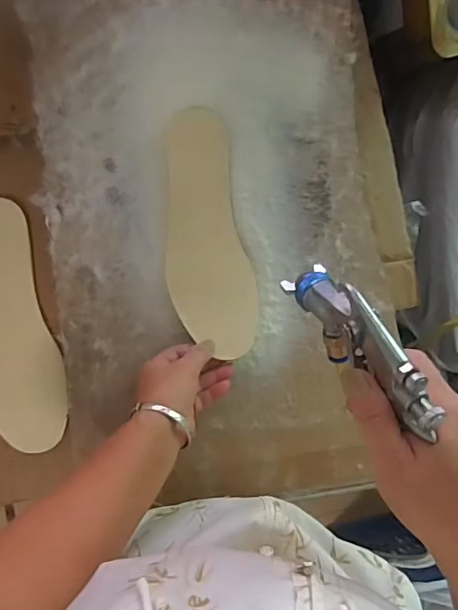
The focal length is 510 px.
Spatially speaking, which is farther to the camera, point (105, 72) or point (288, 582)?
point (105, 72)

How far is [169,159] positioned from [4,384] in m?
0.298

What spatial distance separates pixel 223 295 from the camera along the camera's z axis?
1.837 feet

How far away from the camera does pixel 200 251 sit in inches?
22.08

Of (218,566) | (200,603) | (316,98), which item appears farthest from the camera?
(316,98)

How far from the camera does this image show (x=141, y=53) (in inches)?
22.40

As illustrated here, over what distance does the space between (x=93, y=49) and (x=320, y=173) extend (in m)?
0.276

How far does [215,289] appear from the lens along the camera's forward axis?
1.833 ft

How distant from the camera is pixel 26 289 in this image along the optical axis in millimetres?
545

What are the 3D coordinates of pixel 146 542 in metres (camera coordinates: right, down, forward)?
(-0.071, 0.207, 0.418)

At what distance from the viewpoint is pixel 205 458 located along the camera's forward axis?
0.545 meters

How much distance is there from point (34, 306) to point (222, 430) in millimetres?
243

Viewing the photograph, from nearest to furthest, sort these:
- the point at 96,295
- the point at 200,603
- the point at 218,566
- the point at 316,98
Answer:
the point at 200,603 < the point at 218,566 < the point at 96,295 < the point at 316,98

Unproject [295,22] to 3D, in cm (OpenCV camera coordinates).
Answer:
(7.4, -31.2, 60.6)

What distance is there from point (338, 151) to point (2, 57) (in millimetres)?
379

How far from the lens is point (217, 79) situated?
1.895 feet

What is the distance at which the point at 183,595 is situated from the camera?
258mm

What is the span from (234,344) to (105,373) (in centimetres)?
14.2

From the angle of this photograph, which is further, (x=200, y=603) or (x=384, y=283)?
(x=384, y=283)

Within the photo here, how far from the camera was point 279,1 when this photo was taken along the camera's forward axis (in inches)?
23.78

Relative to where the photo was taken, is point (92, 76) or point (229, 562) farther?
point (92, 76)

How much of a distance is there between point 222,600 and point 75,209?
1.377ft

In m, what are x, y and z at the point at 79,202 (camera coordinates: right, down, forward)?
(-0.159, -0.105, 0.551)
